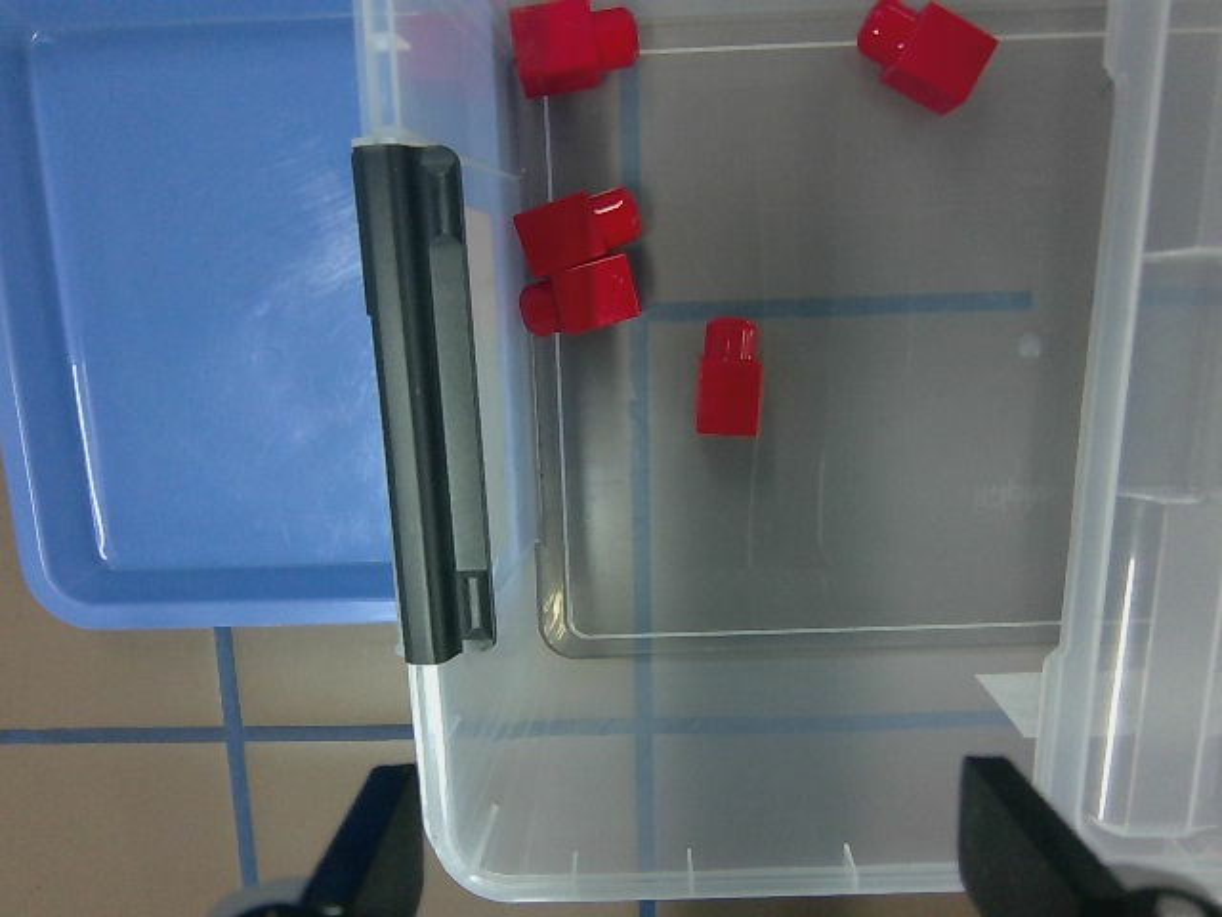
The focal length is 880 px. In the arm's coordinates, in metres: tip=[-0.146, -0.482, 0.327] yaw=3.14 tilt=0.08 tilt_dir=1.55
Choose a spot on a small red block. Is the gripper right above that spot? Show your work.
Small red block: at (732, 371)
Going straight down, the gripper lands at: (639, 453)
Error right in the image ≈ 0.045 m
Error up in the image ≈ 0.048 m
Image right, in the arm's axes = (cos(yaw), sin(yaw)) = (cos(3.14), sin(3.14)) = (-1.000, 0.002)
Image up, in the arm's axes = (-sin(yaw), cos(yaw)) = (-0.002, -1.000)
Move = error right × image right + error up × image up = 0.045 × (-1.000, 0.002) + 0.048 × (-0.002, -1.000) = (-0.045, -0.048) m
New position = tip + move = (-0.146, -0.482) + (-0.045, -0.048) = (-0.191, -0.530) m
Distance to move = √((-0.045)² + (-0.048)²) = 0.066 m
Lined up (within 0.02 m)? 0.066 ≥ 0.02, so no
